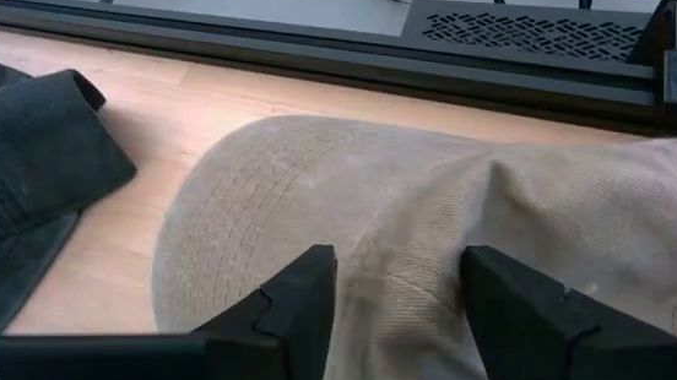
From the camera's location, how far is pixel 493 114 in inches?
6.89

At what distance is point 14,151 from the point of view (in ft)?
0.59

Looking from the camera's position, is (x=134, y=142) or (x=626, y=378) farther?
(x=134, y=142)

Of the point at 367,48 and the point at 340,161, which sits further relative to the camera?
the point at 367,48

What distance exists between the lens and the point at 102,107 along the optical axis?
23.7cm

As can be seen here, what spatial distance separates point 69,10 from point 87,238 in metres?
0.15

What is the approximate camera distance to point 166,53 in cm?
23.8

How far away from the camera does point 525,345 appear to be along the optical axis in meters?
0.07

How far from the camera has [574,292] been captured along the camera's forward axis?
7.2 cm

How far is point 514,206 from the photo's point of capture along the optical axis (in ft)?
0.33

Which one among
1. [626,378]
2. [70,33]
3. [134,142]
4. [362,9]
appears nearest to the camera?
[626,378]

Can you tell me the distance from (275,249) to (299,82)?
11.4 cm

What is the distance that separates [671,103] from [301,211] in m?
0.14

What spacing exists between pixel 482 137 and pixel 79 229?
0.656 feet

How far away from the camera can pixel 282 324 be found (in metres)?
0.06

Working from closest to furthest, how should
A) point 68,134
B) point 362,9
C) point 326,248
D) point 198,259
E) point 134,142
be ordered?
point 326,248, point 198,259, point 68,134, point 134,142, point 362,9

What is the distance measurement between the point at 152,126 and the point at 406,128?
0.459ft

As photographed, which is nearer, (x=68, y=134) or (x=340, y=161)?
(x=340, y=161)

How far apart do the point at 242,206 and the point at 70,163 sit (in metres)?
0.11

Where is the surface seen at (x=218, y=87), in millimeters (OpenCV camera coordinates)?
(-66, -57, 223)

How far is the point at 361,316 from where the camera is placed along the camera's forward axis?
0.10 metres

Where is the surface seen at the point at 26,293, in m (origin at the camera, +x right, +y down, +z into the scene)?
(-0.147, 0.049, 0.194)

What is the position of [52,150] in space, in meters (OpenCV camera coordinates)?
(-0.130, -0.018, 0.186)
